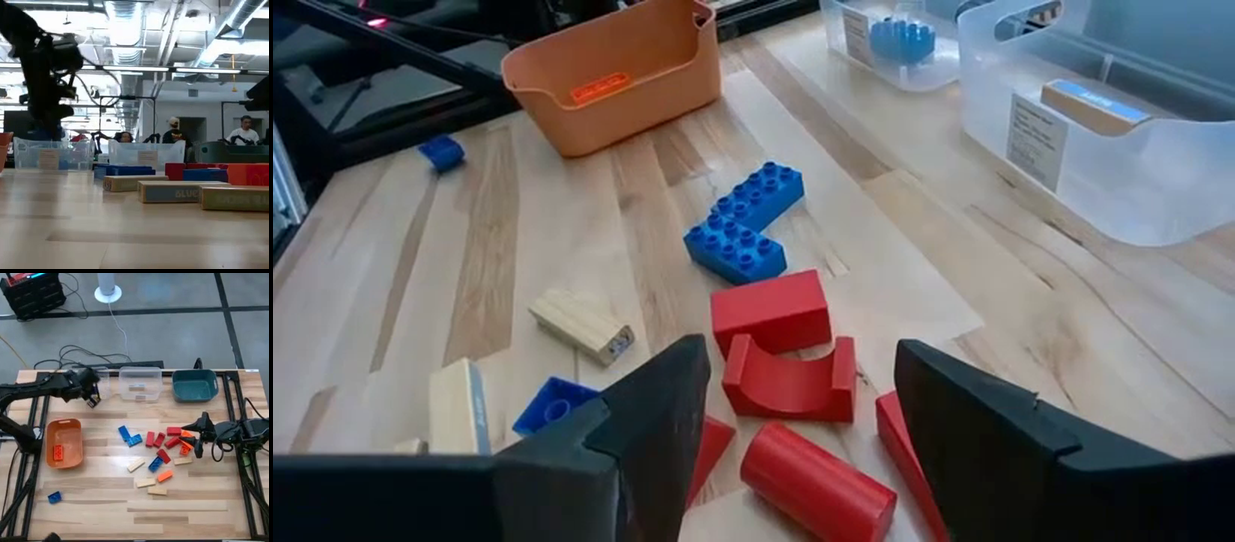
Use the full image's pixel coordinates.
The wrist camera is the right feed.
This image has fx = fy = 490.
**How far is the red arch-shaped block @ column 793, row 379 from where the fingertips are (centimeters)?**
The fingertips are 14.0 centimeters from the red arch-shaped block @ column 793, row 379.

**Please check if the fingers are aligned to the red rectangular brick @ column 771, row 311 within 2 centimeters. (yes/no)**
No.

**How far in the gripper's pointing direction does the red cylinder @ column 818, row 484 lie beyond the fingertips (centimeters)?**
Approximately 5.4 centimeters.

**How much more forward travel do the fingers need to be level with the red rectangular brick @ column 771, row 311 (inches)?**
Looks like 5.3 inches.

